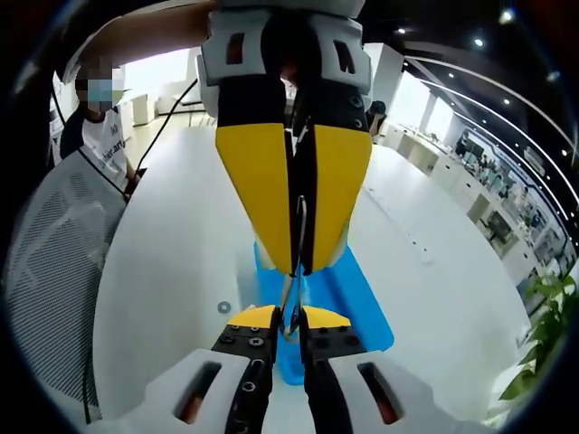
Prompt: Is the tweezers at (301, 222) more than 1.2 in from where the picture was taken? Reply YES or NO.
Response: YES

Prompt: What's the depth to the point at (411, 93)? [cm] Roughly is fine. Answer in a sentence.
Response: The range from the camera to the point at (411, 93) is 315 cm.

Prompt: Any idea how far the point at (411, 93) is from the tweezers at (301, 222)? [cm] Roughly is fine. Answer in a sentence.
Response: Going straight from the point at (411, 93) to the tweezers at (301, 222) covers 521 cm.

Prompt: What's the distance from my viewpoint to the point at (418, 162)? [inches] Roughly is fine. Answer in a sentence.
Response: The point at (418, 162) lies at roughly 100 in from the camera.

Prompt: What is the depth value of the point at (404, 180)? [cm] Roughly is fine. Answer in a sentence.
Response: From the lens, the point at (404, 180) is about 65 cm away.

